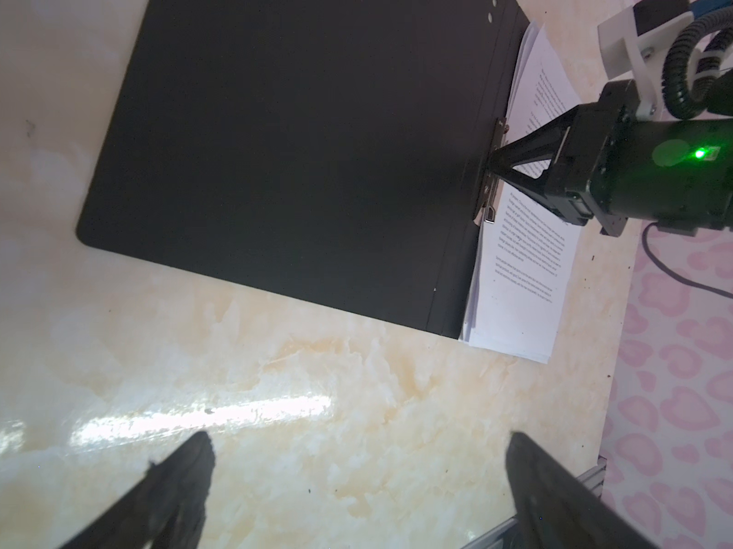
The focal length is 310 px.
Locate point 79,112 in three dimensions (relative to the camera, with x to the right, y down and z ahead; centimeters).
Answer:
(-11.9, -6.3, 12.3)

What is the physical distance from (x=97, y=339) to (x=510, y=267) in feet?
1.16

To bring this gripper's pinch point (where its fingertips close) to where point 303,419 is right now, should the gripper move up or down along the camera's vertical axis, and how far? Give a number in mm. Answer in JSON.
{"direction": "down", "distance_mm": 40}

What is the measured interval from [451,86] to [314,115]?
13.5 centimetres

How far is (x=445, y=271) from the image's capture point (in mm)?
272

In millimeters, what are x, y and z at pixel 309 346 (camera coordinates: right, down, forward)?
(-37, 44, 200)

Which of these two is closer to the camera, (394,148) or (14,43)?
(14,43)

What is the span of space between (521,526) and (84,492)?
0.598 ft

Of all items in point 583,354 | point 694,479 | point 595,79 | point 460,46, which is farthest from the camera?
point 694,479

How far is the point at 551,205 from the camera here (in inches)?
8.75

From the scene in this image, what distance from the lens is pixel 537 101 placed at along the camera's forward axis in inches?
13.58

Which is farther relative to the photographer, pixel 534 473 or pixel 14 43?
pixel 14 43

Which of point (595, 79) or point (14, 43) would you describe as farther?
point (595, 79)

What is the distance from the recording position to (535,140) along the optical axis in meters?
0.25

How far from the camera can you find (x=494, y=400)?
357 millimetres

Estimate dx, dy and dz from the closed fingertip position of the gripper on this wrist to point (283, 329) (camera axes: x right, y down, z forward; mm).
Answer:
(-47, -19, 94)

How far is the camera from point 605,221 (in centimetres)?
22.4

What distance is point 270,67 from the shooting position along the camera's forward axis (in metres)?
0.17

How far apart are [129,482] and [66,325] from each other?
0.08 m

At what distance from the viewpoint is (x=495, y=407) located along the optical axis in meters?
0.36

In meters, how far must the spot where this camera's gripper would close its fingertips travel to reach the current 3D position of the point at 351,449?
0.16

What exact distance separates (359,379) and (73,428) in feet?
0.52

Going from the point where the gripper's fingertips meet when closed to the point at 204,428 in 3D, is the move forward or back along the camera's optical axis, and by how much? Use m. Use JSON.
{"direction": "forward", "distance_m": 0.072}

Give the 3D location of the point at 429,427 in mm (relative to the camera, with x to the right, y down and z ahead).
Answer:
(58, 134, 289)

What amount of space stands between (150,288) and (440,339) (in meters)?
0.22

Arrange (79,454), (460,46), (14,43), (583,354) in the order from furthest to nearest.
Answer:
(583,354)
(460,46)
(79,454)
(14,43)

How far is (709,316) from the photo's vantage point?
1.960 ft
